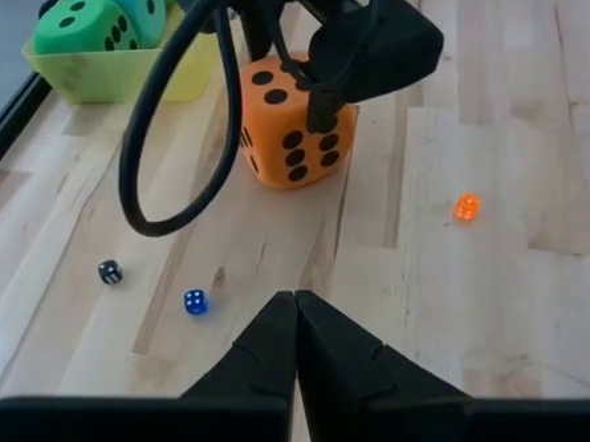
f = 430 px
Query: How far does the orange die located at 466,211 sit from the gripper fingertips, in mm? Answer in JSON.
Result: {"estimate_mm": 255}
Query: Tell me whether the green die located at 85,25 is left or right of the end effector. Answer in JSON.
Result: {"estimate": "left"}
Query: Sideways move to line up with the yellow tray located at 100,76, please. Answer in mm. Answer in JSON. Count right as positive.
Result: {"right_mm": -171}
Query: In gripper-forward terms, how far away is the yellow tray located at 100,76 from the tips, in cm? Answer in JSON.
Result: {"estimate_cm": 37}
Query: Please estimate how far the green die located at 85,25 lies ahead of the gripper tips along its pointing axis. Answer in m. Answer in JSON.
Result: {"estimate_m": 0.36}
